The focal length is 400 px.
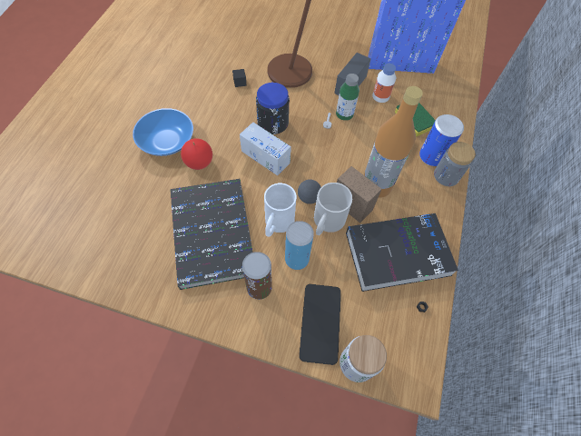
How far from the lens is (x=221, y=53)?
3.878ft

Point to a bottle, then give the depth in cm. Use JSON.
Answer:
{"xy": [385, 84], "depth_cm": 105.0}

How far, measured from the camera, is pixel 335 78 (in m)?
1.147

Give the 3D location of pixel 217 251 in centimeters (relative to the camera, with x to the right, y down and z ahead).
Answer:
(-15.6, 7.1, 85.9)

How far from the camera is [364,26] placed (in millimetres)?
1257

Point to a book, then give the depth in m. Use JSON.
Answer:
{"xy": [399, 252], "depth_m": 0.859}

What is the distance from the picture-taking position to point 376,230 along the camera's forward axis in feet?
2.894

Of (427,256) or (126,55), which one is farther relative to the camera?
(126,55)

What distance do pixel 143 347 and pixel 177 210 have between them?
96.6 centimetres

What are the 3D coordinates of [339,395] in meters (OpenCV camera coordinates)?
(0.193, 0.691, 1.564)

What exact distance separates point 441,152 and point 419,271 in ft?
1.001

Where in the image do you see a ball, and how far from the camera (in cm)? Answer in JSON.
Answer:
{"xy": [309, 191], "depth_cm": 90.3}

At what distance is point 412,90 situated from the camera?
71.7cm

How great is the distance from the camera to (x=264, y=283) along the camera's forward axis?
0.757 meters

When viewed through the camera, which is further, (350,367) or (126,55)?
(126,55)

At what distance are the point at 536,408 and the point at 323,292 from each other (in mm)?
501

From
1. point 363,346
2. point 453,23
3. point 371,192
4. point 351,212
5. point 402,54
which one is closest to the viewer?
point 363,346

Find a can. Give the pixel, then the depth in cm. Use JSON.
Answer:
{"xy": [299, 244], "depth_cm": 75.4}

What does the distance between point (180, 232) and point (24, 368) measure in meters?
1.201

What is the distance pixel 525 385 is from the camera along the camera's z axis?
2.940ft

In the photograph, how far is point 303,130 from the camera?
3.456 feet
